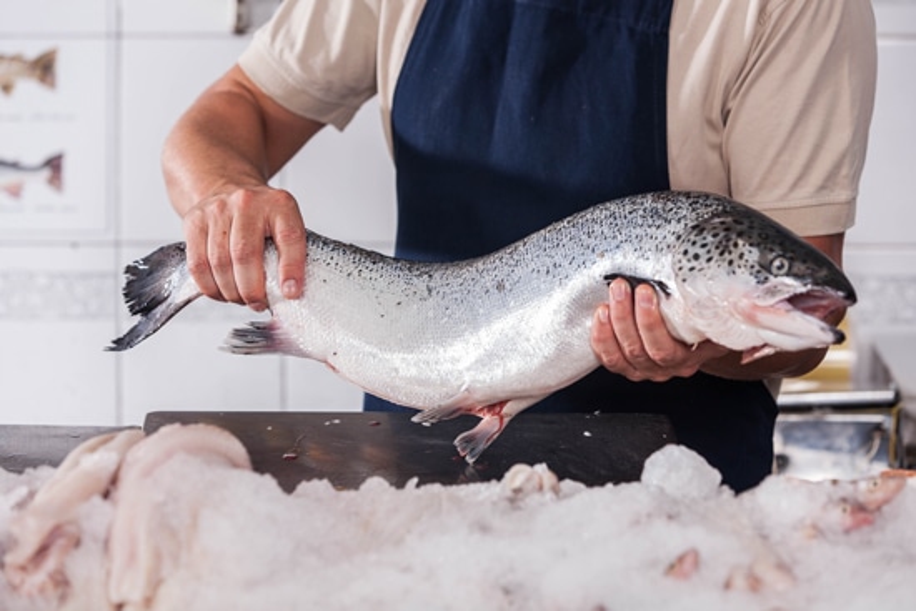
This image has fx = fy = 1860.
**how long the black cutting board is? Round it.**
Approx. 0.5 m.

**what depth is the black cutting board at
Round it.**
Approx. 1.6 m.

